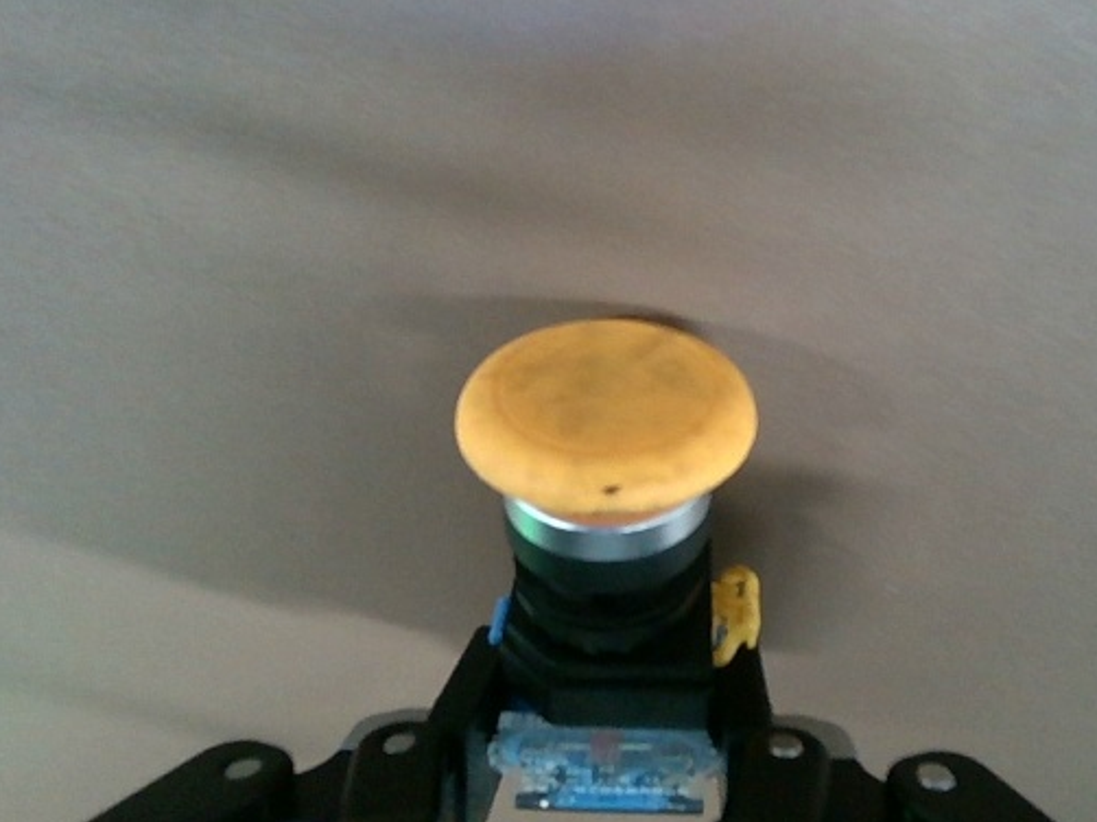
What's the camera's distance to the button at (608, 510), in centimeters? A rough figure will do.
10 cm.
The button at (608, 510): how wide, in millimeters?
Around 38 mm, I'd say.
